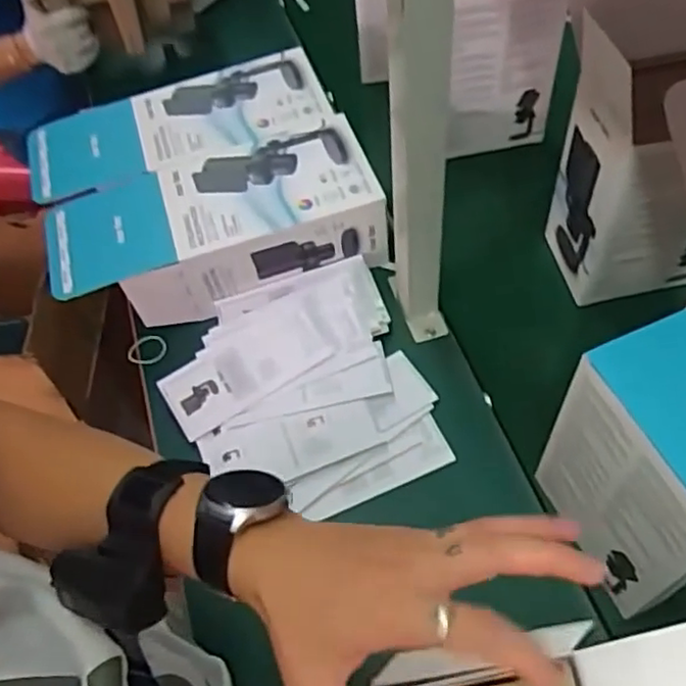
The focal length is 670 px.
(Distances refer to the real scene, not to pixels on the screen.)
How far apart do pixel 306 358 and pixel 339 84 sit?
0.549 metres

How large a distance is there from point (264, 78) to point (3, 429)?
0.614m

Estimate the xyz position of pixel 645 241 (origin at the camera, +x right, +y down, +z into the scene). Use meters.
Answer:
(0.317, -0.106, 0.701)

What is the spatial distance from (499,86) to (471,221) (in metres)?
0.202

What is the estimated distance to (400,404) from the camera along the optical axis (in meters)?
0.711

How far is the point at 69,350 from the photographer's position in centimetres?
125.6

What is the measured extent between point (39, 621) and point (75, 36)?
86.2 cm

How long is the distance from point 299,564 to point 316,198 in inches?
19.07

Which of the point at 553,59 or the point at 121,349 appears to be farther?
the point at 121,349

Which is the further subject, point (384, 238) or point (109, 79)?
point (109, 79)

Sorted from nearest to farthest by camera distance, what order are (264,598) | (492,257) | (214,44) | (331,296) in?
(264,598) < (331,296) < (492,257) < (214,44)

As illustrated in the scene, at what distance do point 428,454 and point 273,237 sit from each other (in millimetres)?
283

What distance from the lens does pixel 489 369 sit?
1044 mm

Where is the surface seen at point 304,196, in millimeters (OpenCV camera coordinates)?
(-42, -162, 743)

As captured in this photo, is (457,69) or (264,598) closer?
(264,598)

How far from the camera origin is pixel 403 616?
1.035 ft

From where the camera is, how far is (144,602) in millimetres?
353

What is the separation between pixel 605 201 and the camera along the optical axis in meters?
0.662

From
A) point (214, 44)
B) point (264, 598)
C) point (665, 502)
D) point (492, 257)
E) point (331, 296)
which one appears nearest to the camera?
point (264, 598)

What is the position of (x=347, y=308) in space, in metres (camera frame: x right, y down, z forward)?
(0.005, -0.038, 0.749)

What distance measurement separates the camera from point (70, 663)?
36.6 cm

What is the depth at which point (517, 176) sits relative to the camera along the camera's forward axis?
3.155ft

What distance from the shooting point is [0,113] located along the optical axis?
3.706ft
